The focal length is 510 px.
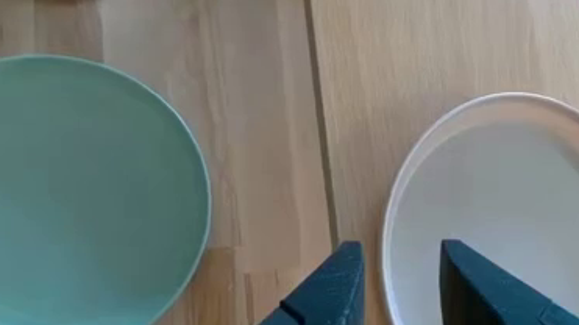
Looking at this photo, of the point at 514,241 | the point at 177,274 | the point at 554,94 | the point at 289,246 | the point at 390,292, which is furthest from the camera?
the point at 289,246

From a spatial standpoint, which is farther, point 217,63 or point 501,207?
point 217,63

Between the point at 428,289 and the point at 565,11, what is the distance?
0.689ft

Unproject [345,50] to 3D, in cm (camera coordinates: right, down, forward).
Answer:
(3.2, -6.1, 27.9)

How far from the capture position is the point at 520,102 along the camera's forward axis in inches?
10.70

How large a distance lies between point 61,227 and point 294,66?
21.1cm

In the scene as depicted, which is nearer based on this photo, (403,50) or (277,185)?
(403,50)

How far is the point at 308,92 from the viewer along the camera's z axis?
1.403 ft

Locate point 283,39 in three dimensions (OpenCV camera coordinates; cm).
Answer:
(-0.3, -10.3, 43.2)

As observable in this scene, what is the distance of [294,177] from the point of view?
0.41 meters

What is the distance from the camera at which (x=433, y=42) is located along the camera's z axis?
29.2 cm

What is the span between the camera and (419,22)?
0.29 m

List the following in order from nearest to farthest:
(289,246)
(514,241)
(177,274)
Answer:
(514,241) < (177,274) < (289,246)

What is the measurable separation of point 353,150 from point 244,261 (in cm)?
16.1

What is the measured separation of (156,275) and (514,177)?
244mm

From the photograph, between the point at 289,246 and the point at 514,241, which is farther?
the point at 289,246

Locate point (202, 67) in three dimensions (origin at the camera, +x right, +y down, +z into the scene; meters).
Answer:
(-0.066, -0.074, 0.411)

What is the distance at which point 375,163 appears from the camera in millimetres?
269

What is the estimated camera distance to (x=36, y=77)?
14.19 inches

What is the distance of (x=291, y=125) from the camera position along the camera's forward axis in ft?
1.37

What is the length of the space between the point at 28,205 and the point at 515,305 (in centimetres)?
35.4

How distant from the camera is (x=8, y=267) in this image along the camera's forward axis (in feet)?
1.14

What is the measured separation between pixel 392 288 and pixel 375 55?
5.02 inches
